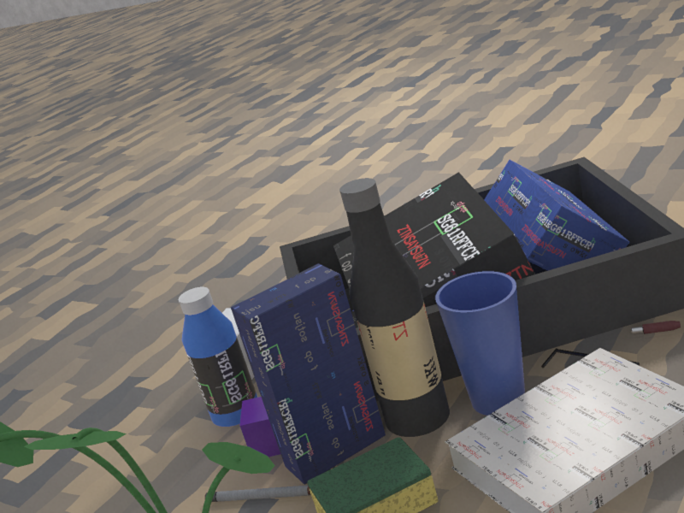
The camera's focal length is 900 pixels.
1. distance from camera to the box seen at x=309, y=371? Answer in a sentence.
Looking through the camera, the box seen at x=309, y=371 is about 0.748 meters away.
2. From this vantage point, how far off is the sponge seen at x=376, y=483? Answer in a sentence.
The range from the camera to the sponge seen at x=376, y=483 is 0.700 meters.
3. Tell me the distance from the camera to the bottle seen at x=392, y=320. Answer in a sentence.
The depth of the bottle seen at x=392, y=320 is 0.747 meters.
